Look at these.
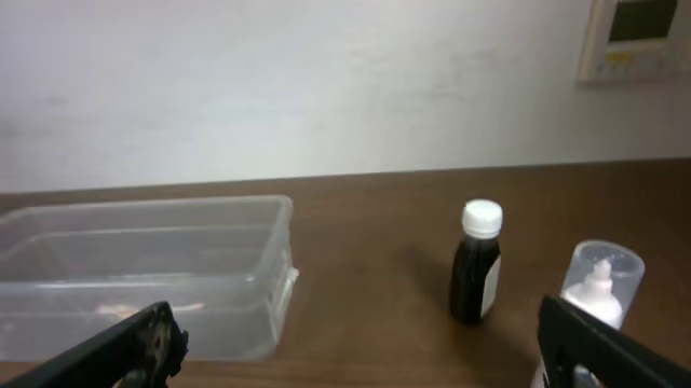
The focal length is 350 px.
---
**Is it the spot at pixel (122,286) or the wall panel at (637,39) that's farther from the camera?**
wall panel at (637,39)

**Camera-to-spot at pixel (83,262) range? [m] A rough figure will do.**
0.42

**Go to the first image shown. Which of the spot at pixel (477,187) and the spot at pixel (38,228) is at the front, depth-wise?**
spot at pixel (38,228)

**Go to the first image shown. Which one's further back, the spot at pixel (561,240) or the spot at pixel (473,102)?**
spot at pixel (473,102)

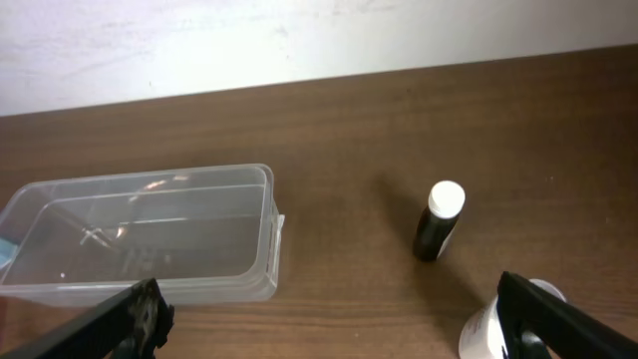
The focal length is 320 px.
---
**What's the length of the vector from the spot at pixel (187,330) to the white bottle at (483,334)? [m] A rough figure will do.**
0.30

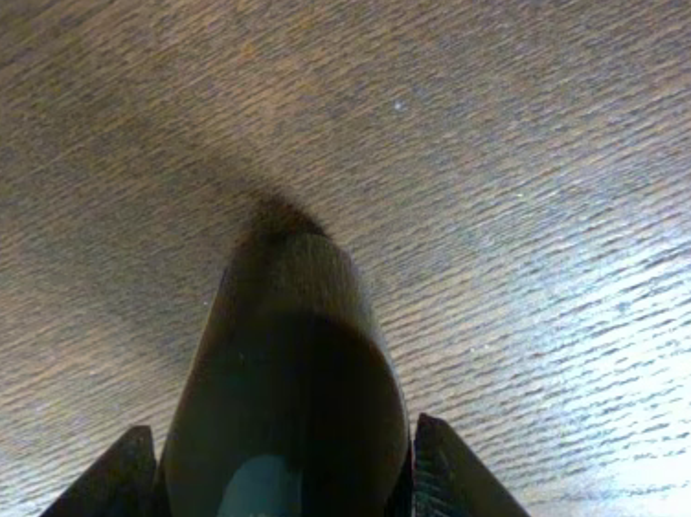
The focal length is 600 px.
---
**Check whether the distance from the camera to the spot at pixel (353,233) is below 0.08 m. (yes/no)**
No.

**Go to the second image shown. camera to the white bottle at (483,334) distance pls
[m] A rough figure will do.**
0.26

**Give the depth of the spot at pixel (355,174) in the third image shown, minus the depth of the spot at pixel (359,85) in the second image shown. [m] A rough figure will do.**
-0.44

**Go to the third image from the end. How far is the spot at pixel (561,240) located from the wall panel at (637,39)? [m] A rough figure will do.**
0.34

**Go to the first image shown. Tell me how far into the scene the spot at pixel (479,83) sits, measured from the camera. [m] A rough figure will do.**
0.56

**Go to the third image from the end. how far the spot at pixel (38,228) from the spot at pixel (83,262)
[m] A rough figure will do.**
0.06

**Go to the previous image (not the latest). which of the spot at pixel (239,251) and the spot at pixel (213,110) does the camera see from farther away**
spot at pixel (213,110)

